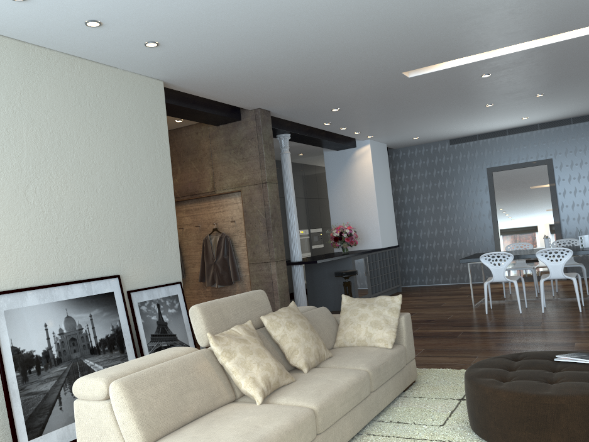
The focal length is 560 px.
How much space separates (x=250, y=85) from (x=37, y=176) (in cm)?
262

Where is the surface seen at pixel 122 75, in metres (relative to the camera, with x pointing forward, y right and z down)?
(5.07, -1.58, -1.34)

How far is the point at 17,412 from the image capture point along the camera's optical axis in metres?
3.70

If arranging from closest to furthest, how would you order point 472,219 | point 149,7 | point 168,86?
point 149,7
point 168,86
point 472,219

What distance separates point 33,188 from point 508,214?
9.18m

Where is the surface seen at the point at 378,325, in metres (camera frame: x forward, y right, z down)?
(4.36, 0.65, 0.82)

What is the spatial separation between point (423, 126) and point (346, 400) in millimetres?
7175

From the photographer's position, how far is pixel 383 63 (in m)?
5.76

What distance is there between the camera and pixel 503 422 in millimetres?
3043

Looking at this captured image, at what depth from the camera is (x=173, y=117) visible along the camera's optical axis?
669 cm

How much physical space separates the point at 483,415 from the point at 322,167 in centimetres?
1094

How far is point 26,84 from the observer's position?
4193 millimetres

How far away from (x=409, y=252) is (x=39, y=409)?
9.27 m

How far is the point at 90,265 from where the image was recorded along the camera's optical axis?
455 centimetres

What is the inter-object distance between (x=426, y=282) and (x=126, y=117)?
27.5 feet

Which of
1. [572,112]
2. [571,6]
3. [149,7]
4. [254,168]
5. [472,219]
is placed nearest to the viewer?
[149,7]

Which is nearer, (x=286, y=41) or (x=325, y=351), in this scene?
(x=325, y=351)

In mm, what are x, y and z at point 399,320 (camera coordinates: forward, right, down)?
(4470, 837, 797)

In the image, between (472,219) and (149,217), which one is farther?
(472,219)

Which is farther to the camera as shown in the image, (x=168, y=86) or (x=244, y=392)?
(x=168, y=86)

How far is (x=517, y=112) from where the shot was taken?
9328 mm

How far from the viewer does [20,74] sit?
4157 mm

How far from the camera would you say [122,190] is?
4.93 meters
